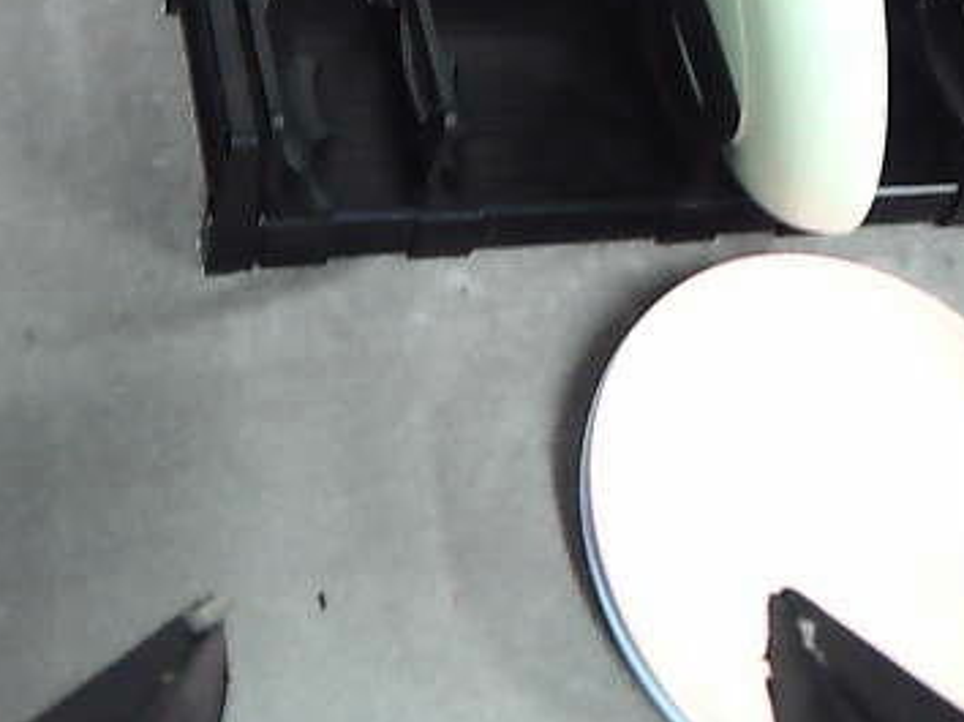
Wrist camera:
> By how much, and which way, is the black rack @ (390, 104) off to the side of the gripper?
For the black rack @ (390, 104): 4.2 centimeters to the left.
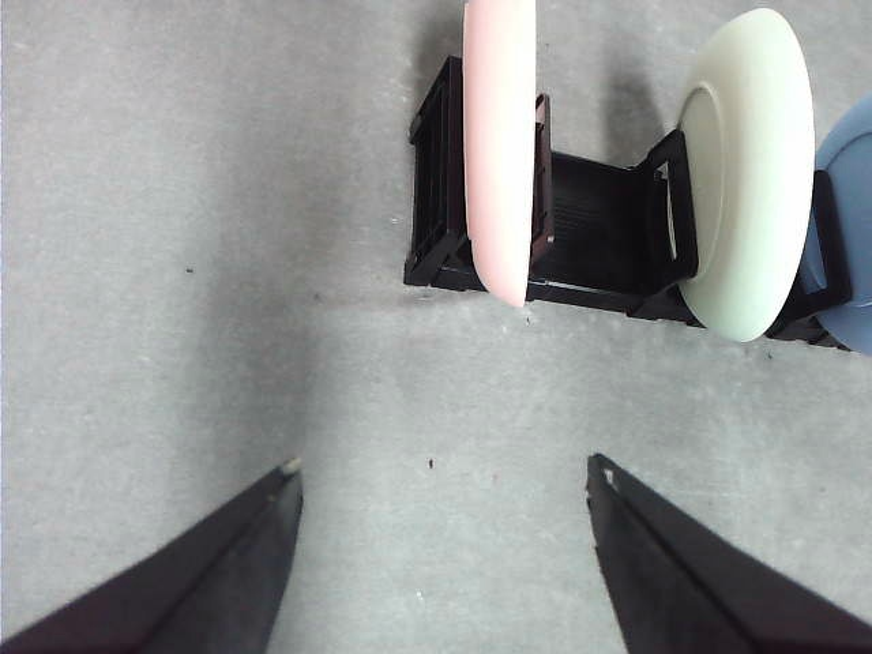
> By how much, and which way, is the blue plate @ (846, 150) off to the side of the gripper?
For the blue plate @ (846, 150): 28.0 centimeters to the right.
